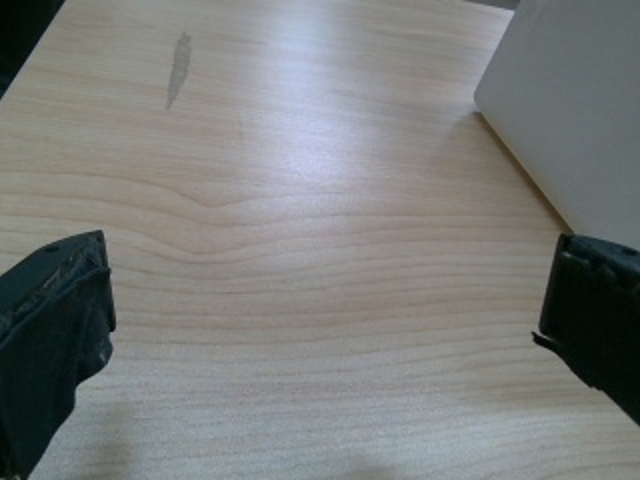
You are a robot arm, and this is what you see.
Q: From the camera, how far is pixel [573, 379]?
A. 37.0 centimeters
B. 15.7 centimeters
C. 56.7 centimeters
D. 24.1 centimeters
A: B. 15.7 centimeters
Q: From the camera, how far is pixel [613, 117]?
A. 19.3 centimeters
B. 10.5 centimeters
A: A. 19.3 centimeters
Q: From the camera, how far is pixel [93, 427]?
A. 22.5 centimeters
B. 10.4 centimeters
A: B. 10.4 centimeters
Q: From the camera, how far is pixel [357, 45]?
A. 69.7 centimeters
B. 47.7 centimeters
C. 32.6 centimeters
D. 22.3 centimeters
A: C. 32.6 centimeters
